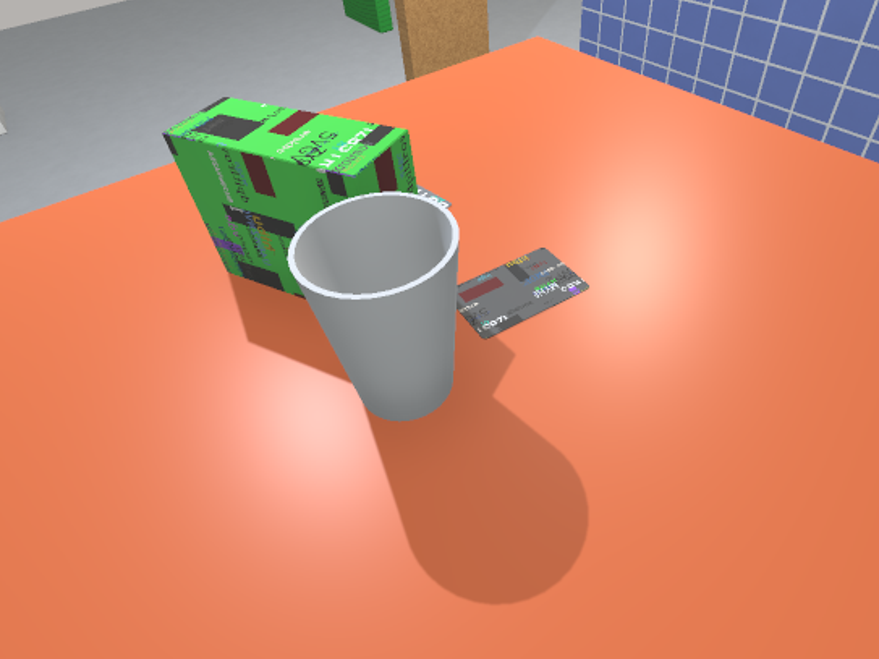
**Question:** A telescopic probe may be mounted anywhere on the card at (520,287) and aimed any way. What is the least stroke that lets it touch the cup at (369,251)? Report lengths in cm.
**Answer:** 2.7

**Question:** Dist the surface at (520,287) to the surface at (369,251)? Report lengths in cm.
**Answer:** 12.2

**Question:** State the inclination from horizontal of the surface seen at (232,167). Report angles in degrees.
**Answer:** 90

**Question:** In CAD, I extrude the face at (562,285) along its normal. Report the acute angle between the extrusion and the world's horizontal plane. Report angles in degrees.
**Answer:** 90

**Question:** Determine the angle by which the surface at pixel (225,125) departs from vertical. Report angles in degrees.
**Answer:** 90

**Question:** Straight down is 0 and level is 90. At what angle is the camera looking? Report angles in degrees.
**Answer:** 44

